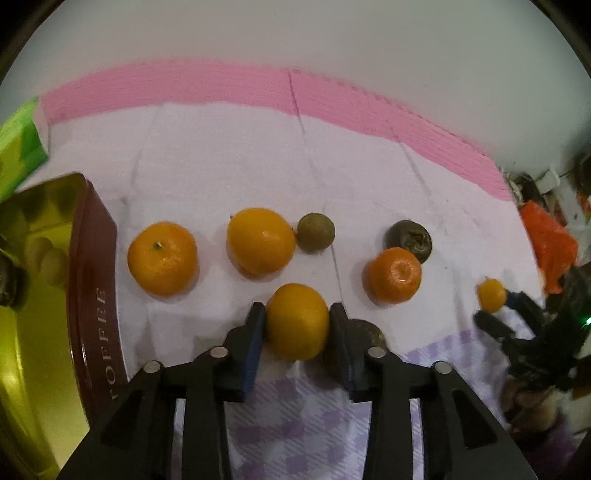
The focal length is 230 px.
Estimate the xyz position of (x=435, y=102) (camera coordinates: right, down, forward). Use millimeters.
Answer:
(285, -303, 328)

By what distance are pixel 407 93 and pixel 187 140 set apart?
399 millimetres

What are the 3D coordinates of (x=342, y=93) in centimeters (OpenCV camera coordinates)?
(7.1, -24.3, 28.7)

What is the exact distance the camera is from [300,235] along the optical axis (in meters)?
0.15

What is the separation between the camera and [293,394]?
110 millimetres

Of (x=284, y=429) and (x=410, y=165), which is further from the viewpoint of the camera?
(x=410, y=165)

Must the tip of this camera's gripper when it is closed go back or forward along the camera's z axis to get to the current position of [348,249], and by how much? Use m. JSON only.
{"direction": "forward", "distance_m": 0.035}

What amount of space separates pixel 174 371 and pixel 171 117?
221mm

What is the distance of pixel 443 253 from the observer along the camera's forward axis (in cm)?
19.7

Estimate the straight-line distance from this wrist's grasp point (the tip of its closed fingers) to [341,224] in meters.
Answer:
0.08

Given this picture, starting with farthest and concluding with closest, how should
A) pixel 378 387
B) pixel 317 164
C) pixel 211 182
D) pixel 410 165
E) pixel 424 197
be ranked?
1. pixel 410 165
2. pixel 424 197
3. pixel 317 164
4. pixel 211 182
5. pixel 378 387

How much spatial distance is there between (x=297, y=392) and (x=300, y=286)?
6.3 cm

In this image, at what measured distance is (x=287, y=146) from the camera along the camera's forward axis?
0.19 meters

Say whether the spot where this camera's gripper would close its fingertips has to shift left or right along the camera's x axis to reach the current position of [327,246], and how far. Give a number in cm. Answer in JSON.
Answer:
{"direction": "right", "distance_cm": 2.1}

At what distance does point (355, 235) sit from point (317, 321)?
0.303 feet

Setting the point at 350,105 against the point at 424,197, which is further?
the point at 350,105

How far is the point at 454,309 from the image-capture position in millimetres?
175

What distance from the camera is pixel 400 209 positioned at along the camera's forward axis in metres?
0.20

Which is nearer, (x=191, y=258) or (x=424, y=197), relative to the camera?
(x=191, y=258)

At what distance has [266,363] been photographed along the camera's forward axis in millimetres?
115

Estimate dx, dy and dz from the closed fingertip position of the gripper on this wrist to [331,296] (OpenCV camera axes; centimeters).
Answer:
(2.3, -0.4, 1.5)

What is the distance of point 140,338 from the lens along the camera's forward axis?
9.9 cm

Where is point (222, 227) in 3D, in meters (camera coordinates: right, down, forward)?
(-0.048, -0.014, 0.143)

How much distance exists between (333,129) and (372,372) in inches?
9.56

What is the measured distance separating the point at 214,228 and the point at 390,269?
0.12m

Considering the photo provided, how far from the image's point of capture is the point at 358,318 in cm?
14.5

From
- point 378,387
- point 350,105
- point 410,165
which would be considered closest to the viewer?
point 378,387
